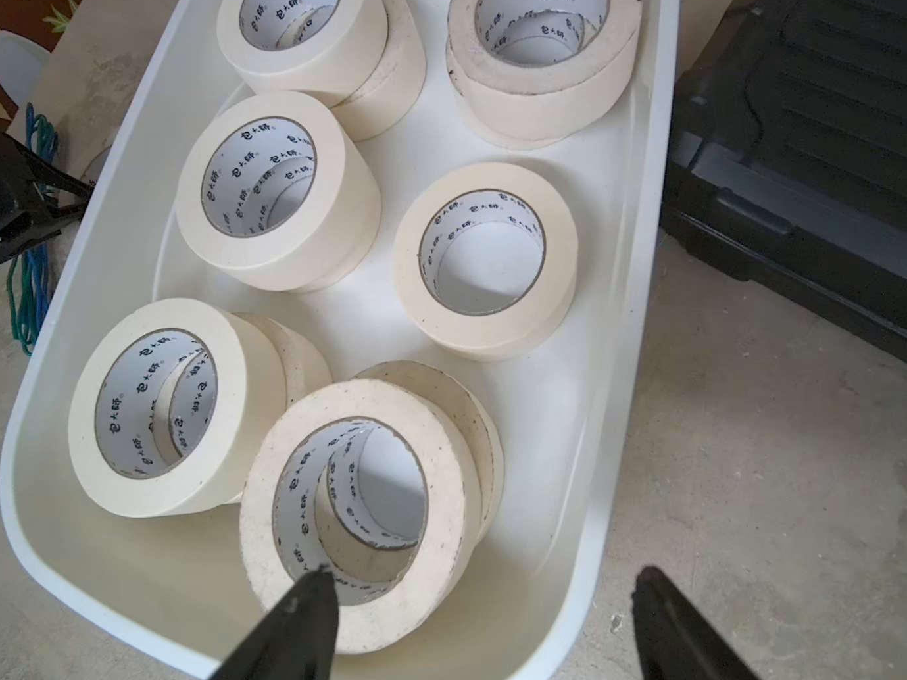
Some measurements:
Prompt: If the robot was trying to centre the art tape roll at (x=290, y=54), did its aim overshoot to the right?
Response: yes

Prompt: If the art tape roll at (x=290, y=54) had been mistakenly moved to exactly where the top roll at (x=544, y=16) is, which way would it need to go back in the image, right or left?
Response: left

